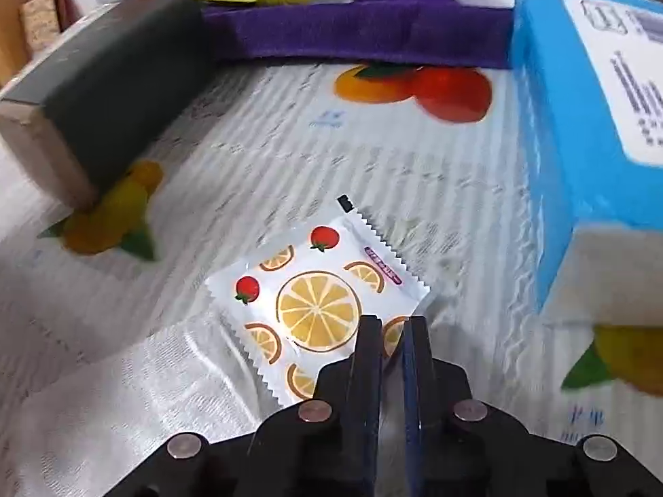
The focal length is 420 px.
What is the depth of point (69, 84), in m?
0.14
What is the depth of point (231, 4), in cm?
22.6
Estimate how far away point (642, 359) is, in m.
0.12
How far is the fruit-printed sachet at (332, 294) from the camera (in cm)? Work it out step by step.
Actual span ≈ 6.0 cm
Edges: (245, 347), (397, 256)
Span in the image = √((397 - 245)² + (347 - 256)²) = 177 px
Depth = focal length × actual span / span in the image = 420 × 6.0 / 177 = 14.2 cm
